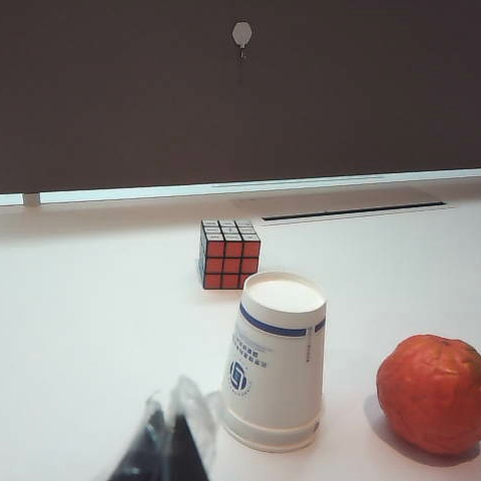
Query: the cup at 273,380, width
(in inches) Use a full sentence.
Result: The span of the cup at 273,380 from edge to edge is 2.4 inches.
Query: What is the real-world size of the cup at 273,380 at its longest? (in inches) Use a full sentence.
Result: The longest visible dimension of the cup at 273,380 is 4.6 inches.
